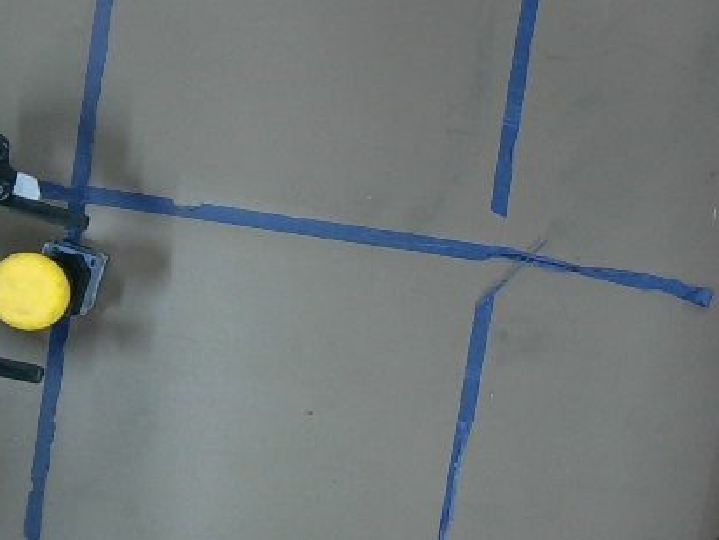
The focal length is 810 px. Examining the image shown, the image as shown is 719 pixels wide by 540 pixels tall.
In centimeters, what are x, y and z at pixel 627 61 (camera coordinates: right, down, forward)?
(15.7, -12.2, 46.6)

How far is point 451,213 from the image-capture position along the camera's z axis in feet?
1.551

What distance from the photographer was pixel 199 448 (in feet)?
1.584

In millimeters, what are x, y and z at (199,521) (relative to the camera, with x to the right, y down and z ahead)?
(-95, 150, 486)

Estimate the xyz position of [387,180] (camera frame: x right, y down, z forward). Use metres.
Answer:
(0.016, -0.052, 0.472)

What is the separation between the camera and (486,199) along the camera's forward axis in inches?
18.59

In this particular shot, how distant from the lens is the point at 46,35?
470 mm

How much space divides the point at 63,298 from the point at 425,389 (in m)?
0.207

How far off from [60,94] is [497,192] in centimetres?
25.8

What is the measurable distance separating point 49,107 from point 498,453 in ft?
1.084

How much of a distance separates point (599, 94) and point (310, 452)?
0.271m

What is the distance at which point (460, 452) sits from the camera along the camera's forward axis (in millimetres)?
481

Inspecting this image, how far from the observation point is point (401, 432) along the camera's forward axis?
1.578ft

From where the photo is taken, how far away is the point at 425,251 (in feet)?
1.557

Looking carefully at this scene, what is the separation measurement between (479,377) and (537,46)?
197 mm

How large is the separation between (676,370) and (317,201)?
0.237 meters

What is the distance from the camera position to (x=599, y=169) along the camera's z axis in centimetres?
47.0

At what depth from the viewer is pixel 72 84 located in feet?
1.546
